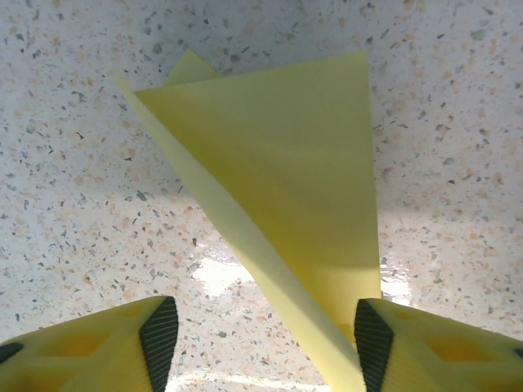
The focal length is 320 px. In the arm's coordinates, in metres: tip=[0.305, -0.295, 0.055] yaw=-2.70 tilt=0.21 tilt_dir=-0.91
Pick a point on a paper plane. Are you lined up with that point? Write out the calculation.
Paper plane: pixel (302, 188)
Where the gripper would land: (271, 252)
Offset right in the image ≈ 0.013 m
Offset up in the image ≈ 0.028 m
Image right, in the arm's axes = (cos(yaw), sin(yaw)) = (cos(-2.70), sin(-2.70)) = (-0.904, -0.427)
Image up, in the arm's axes = (-sin(yaw), cos(yaw)) = (0.427, -0.904)
Move = offset right · image right + offset up · image up = 0.013 · (-0.904, -0.427) + 0.028 · (0.427, -0.904) = (0.000, -0.031) m
Goal = tip + move = (0.305, -0.295) + (0.000, -0.031) = (0.305, -0.326) m
Length of the move = √(0.000² + (-0.031)²) = 0.031 m
Lined up (within 0.02 m)? 0.031 ≥ 0.02, so no
